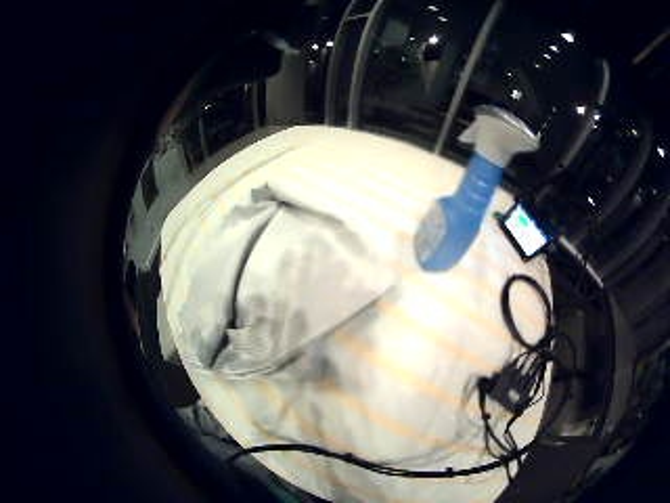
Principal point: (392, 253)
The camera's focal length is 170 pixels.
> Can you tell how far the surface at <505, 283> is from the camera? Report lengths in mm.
approximately 269 millimeters
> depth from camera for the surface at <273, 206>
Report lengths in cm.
approximately 25.7 centimeters
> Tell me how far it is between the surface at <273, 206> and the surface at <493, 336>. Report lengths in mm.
approximately 437 millimeters
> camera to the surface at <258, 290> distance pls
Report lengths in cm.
approximately 17.8 centimeters
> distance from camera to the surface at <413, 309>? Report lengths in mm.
approximately 230 millimeters
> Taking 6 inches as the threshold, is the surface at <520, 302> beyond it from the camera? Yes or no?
yes
